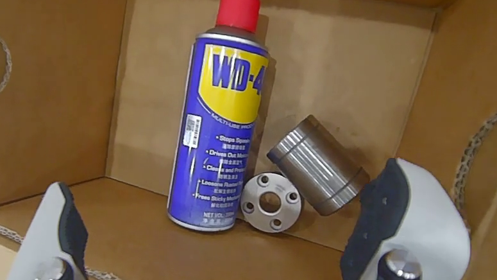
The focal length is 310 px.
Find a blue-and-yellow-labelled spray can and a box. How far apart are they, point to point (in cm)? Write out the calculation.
Blue-and-yellow-labelled spray can: pixel (222, 122), depth ≈ 24.1 cm
Box: pixel (42, 51), depth ≈ 24.0 cm
Gap across the image ≈ 15.3 cm
Depth gap = 24.1 − 24.0 = 0.1 cm
Total distance = √(gap across the image² + depth gap²) = √(15.3² + 0.1²) = 15.3 cm
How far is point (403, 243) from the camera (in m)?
0.078
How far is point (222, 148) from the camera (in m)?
0.246
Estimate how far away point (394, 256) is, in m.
0.074
